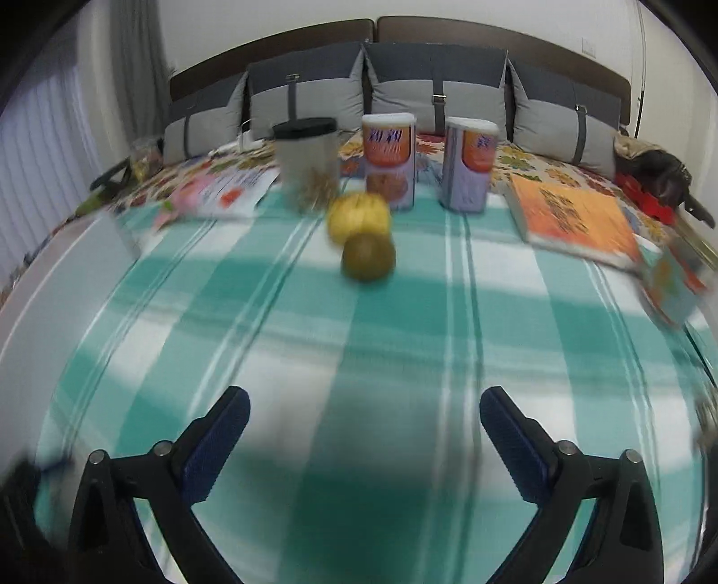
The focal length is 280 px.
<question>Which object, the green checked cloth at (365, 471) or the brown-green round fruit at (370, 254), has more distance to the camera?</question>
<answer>The brown-green round fruit.</answer>
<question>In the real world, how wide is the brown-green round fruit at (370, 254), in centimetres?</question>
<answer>4.3 cm.</answer>
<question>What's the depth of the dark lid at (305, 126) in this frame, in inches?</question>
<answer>10.2 in.</answer>
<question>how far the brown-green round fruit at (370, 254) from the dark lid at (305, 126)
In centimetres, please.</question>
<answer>18.2 cm.</answer>
